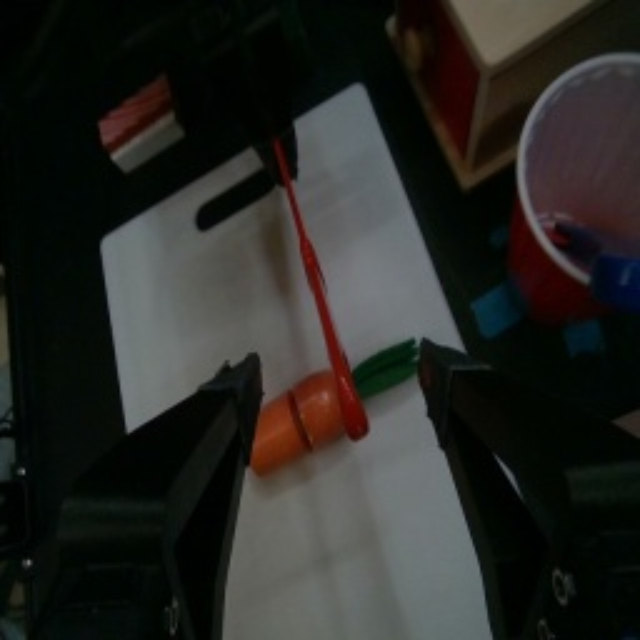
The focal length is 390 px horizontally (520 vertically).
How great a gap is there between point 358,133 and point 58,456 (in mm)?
348

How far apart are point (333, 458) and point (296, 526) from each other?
0.046 m

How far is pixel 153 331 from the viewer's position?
1.166 feet

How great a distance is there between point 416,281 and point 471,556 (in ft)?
0.502

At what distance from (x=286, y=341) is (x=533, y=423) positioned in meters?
0.250

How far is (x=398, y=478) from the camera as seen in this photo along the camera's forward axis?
11.17 inches

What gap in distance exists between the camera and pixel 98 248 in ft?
1.281

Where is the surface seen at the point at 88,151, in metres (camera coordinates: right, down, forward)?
(-0.250, -0.139, 0.423)

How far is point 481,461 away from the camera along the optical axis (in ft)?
0.377

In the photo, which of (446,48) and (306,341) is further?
(306,341)

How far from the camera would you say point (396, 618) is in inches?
10.44

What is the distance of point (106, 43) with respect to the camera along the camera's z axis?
0.452 meters

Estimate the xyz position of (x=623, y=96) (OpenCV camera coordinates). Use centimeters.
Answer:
(16.6, -9.2, 21.1)

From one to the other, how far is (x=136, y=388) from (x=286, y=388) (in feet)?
0.458

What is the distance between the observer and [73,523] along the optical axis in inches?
2.80

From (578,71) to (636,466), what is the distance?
196 millimetres

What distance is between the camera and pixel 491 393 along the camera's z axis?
3.92 inches

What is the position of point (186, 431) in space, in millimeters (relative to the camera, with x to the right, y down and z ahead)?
(-31, 19, 92)

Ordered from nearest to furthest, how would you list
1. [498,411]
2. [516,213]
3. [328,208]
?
[498,411]
[516,213]
[328,208]

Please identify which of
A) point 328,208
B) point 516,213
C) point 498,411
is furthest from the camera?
point 328,208

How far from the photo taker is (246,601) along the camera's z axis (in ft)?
0.945

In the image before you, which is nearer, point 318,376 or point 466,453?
point 466,453

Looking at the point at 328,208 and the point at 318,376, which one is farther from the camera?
the point at 328,208
